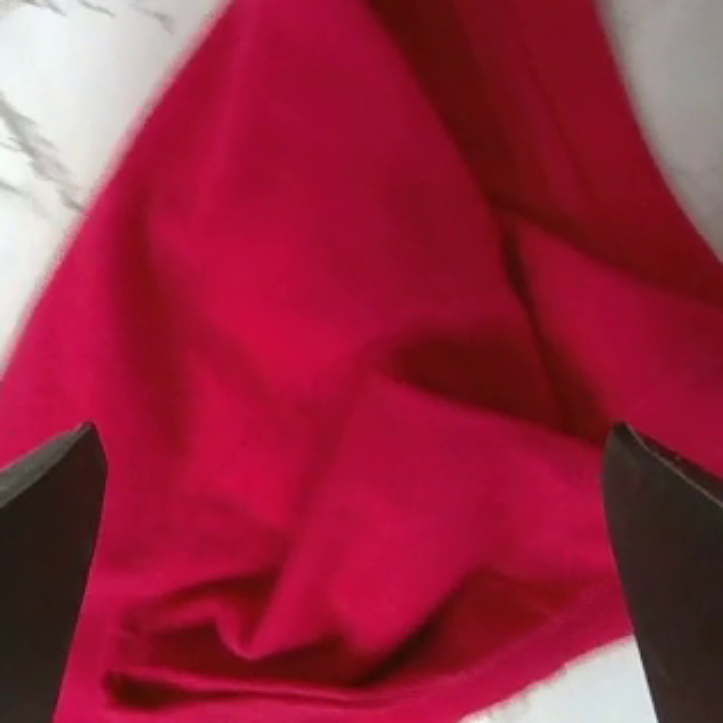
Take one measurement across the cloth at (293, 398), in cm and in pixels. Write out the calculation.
Physical span: about 15.1 cm
Opposite edges: (127, 154), (499, 698)
Apparent span = sqrt((499 - 127)^2 + (698 - 154)^2) = 659 px
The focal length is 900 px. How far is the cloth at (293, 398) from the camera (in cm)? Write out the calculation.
Distance from the camera = focal length * physical span / apparent span = 900 * 15.1 / 659 = 20.6 cm
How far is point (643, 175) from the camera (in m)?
0.18
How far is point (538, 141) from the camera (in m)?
0.18
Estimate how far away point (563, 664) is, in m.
0.20
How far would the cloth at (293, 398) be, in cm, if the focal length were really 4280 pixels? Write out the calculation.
Distance from the camera = focal length * physical span / apparent span = 4280 * 15.1 / 659 = 98.1 cm
